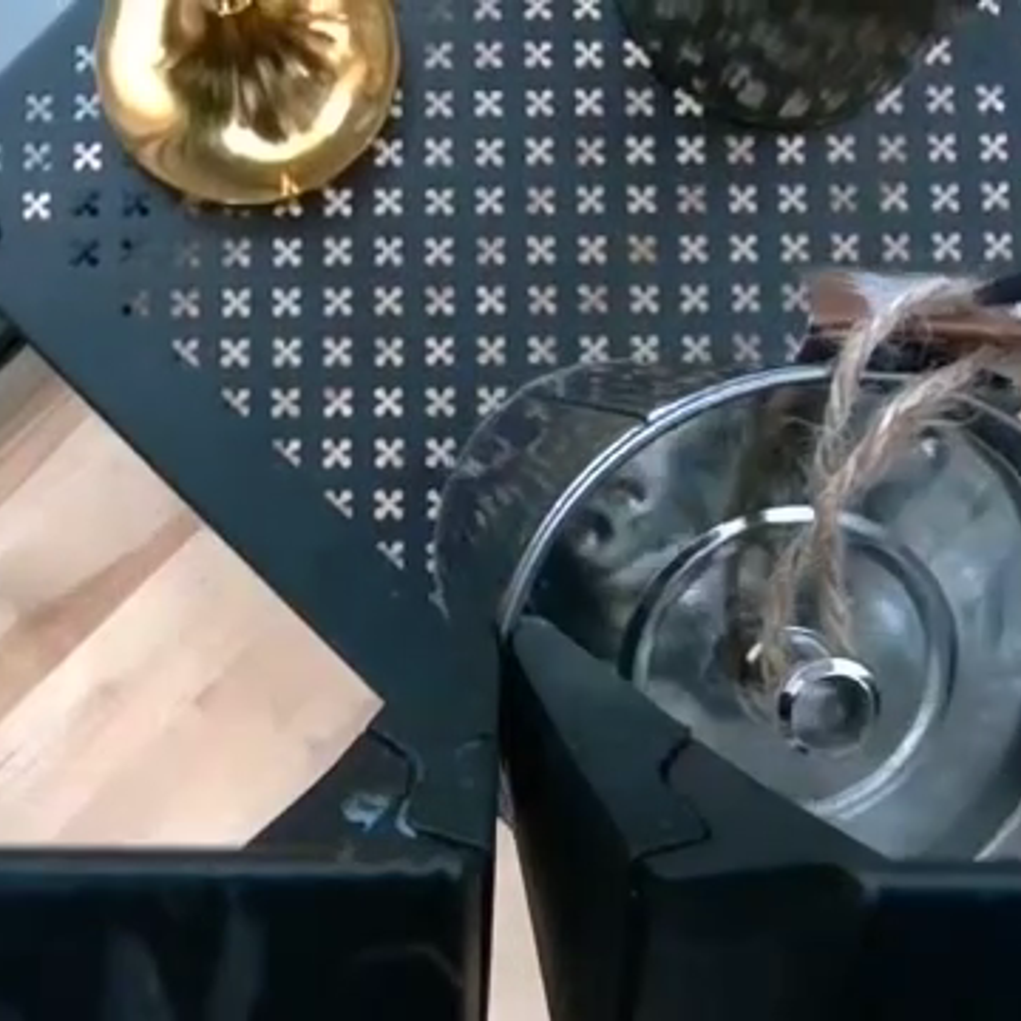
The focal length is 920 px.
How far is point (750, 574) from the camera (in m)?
0.114
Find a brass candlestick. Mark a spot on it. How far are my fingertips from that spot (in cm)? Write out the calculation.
Where the fingertips would meet: at (497, 678), depth ~ 11.0 cm
Brass candlestick: at (245, 83), depth ~ 19.0 cm
Forward = object depth - fingertip depth = 19.0 - 11.0 = 8.0 cm
Right of the fingertips ~ -4.5 cm
Down from the fingertips ~ -10.9 cm
Distance = sqrt(forward**2 + right**2 + down**2) = sqrt(8.0**2 + (-4.5)**2 + (-10.9)**2) = 14.2 cm
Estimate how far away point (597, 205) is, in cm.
20.1
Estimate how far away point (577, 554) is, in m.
0.117
